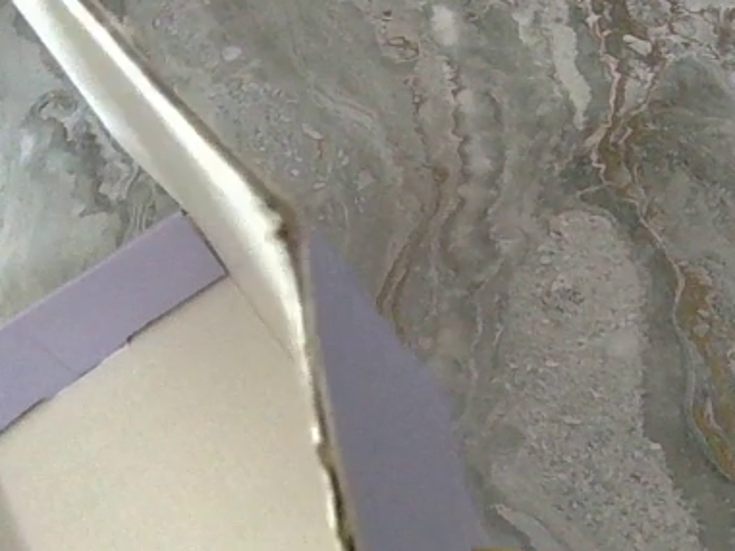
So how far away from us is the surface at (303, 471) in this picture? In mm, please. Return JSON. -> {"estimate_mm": 271}
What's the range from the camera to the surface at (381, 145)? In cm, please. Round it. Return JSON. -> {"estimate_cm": 35}
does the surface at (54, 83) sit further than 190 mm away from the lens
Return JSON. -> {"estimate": true}
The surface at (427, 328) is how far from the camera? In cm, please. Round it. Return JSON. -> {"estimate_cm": 29}
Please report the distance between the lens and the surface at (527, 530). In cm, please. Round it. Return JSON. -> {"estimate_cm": 24}
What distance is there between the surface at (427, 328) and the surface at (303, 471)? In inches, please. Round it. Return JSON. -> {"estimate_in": 3}
